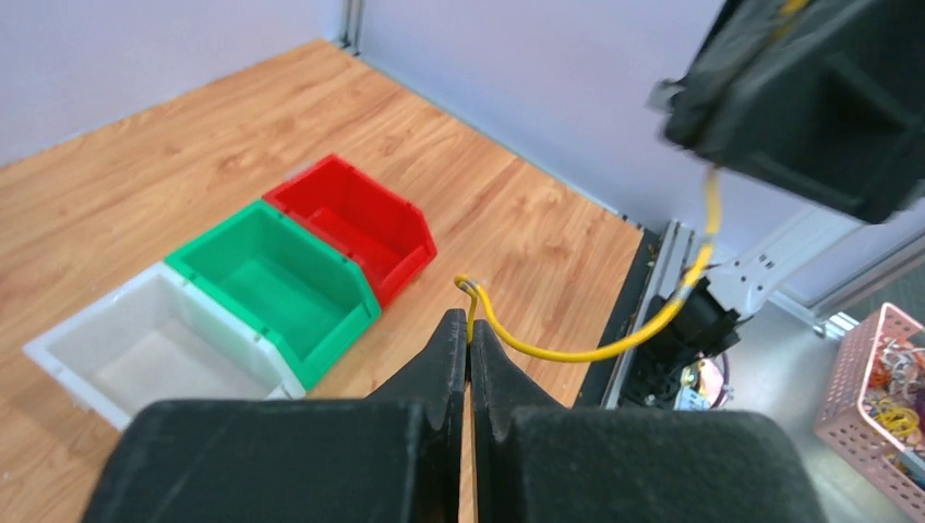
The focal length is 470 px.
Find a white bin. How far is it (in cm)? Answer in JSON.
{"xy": [152, 345], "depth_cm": 46.5}
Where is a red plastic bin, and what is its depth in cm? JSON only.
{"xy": [371, 223], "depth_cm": 62.4}
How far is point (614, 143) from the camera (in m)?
0.838
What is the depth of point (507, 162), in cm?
82.7
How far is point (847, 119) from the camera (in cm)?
10.9
